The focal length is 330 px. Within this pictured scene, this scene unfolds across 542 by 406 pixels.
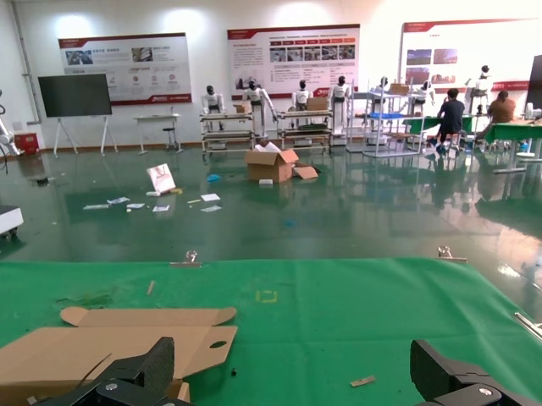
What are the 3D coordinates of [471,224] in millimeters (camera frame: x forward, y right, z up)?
(3299, 1988, -196)

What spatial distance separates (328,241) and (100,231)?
2.204 m

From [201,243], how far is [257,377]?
258.9 centimetres

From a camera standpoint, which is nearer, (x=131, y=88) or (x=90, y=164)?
(x=90, y=164)

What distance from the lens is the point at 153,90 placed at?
6820mm

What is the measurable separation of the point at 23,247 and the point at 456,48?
7.276 metres

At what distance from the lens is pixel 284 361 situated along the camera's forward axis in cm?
46.9

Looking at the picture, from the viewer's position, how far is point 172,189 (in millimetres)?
4338

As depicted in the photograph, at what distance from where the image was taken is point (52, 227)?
10.951 feet

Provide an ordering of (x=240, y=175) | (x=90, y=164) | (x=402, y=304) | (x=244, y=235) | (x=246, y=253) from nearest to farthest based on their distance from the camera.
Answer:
1. (x=402, y=304)
2. (x=246, y=253)
3. (x=244, y=235)
4. (x=240, y=175)
5. (x=90, y=164)

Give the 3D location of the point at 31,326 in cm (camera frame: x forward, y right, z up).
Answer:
(56.1, -41.2, -20.9)

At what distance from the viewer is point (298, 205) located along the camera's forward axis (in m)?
3.874

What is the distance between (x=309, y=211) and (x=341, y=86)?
4092mm

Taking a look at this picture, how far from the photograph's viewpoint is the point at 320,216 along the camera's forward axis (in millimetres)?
3549

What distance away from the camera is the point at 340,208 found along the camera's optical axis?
12.360 ft

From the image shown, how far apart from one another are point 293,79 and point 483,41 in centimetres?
358.5

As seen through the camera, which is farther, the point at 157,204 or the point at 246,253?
the point at 157,204

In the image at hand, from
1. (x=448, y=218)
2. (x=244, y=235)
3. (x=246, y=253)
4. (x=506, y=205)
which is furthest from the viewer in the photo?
(x=506, y=205)

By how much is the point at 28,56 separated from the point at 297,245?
676.1 centimetres

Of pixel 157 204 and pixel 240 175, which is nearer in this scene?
pixel 157 204

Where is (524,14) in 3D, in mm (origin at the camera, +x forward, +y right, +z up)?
(5993, 4590, 3474)

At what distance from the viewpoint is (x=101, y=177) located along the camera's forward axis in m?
5.145

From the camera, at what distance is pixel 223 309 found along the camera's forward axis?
1.923 ft
